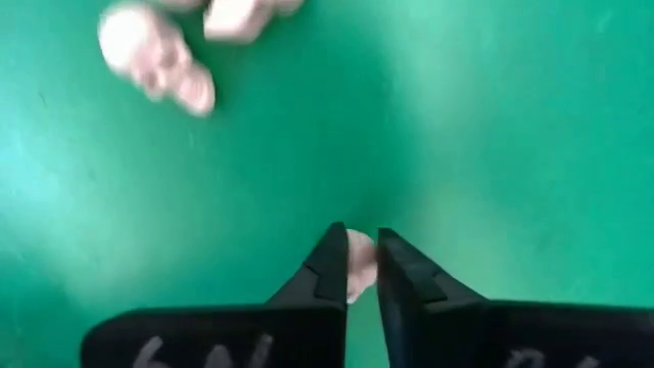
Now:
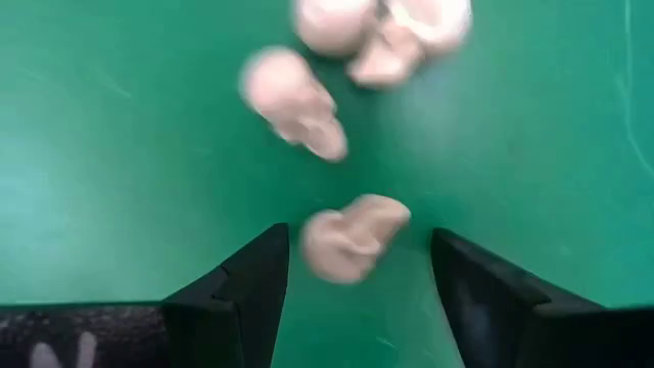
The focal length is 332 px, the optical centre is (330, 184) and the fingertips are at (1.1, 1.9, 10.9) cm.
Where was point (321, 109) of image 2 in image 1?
[178, 62]
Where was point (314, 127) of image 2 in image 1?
[173, 80]
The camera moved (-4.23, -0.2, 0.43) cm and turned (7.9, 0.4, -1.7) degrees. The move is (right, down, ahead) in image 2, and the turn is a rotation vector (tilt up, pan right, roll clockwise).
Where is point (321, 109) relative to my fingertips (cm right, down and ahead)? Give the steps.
Match in image 1: (178, 62)
Lens distortion: small
Corrected for the turn = (178, 62) rotated by (-7.9, -0.4, 1.7) degrees = (184, 107)
Disparity in x = 184 - 321 = -137 px
Pixels from centre = 184 - 330 = -146 px
Depth = (focal length * move right - pixels from centre * move ahead) / disparity = (332 * (-4.23) - (-146) * 0.43) / (-137) = (-1404.36 - (-62.78)) / (-137) = -1341.58 / (-137) = 9.8 cm
Right of the camera = (x - centre x) * depth / focal length = (321 - 330) * 9.8 / 332 = -0.3 cm
Down from the camera = (y - centre y) * depth / focal length = (109 - 184) * 9.8 / 332 = -2.2 cm
Offset = (right, down, depth) - fingertips = (-0.3, -2.2, 9.8) - (1.1, 1.9, 10.9) = (-1.4, -4.1, -1.1) cm
Between the fingers? no
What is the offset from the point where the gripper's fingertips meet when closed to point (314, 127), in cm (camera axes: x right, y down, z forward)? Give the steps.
Match in image 1: (173, 80)
Lens distortion: small
Corrected for the turn = (173, 80) rotated by (-7.9, -0.4, 1.7) degrees = (178, 124)
Disparity in x = 178 - 314 = -136 px
Pixels from centre = 178 - 330 = -152 px
Depth = (focal length * move right - pixels from centre * move ahead) / disparity = (332 * (-4.23) - (-152) * 0.43) / (-136) = (-1404.36 - (-65.36)) / (-136) = -1339 / (-136) = 9.8 cm
Right of the camera = (x - centre x) * depth / focal length = (314 - 330) * 9.8 / 332 = -0.5 cm
Down from the camera = (y - centre y) * depth / focal length = (127 - 184) * 9.8 / 332 = -1.7 cm
Offset = (right, down, depth) - fingertips = (-0.5, -1.7, 9.8) - (1.1, 1.9, 10.9) = (-1.6, -3.6, -1.1) cm
Between the fingers? no
